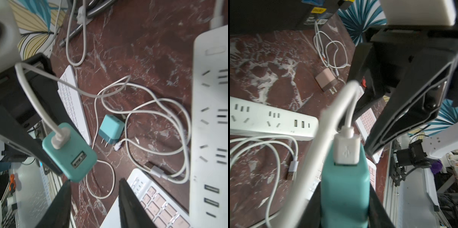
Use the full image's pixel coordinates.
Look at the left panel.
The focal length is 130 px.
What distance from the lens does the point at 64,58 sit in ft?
1.392

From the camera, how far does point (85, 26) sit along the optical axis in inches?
12.47

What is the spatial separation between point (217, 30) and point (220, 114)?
0.091m

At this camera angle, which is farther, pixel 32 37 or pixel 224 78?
pixel 32 37

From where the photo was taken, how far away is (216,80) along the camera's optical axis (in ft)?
0.549

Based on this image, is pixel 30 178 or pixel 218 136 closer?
pixel 218 136

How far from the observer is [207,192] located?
6.60 inches

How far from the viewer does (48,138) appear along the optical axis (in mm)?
90

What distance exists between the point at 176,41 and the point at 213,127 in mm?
131

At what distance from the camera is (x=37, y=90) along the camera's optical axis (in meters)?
0.112

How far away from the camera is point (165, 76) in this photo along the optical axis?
0.736ft

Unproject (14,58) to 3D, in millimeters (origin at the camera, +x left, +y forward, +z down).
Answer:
(92, 105, -48)

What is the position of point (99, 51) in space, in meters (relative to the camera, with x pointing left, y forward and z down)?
(0.039, 0.319, -0.147)

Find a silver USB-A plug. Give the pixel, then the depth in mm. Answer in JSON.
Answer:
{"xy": [156, 169], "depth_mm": 220}

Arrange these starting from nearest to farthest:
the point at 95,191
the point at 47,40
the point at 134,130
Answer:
the point at 134,130 → the point at 95,191 → the point at 47,40

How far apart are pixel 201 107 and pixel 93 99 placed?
0.724 ft

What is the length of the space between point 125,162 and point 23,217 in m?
0.688

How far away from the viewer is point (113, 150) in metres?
0.281
